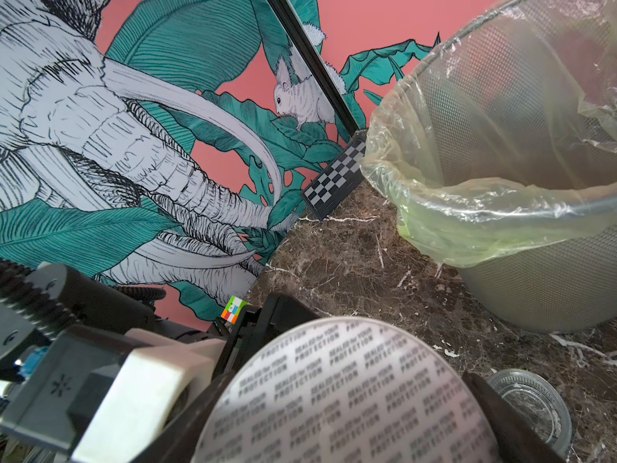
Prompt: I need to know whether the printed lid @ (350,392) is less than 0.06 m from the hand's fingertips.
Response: Yes

